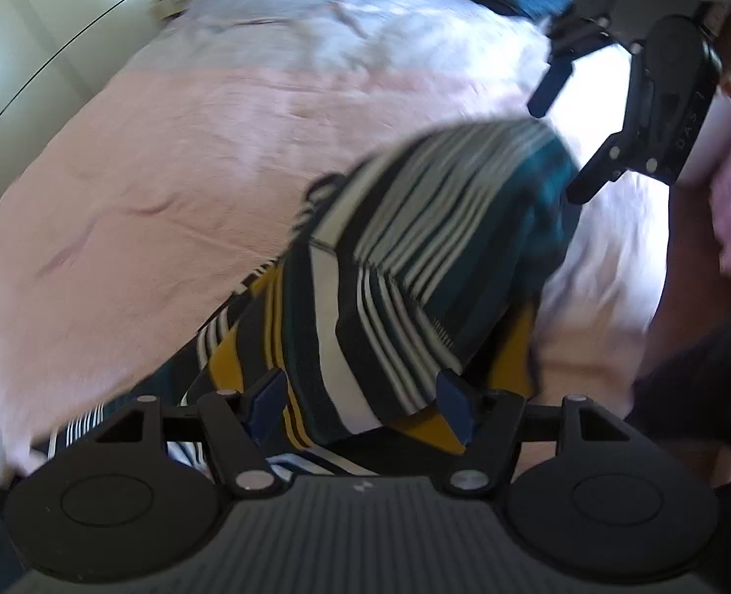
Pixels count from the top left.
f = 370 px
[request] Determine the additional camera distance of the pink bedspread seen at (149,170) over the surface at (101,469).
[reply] 453 millimeters
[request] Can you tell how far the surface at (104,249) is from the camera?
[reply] 445 millimeters
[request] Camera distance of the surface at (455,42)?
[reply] 477 millimeters
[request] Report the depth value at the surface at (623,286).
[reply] 261 millimeters
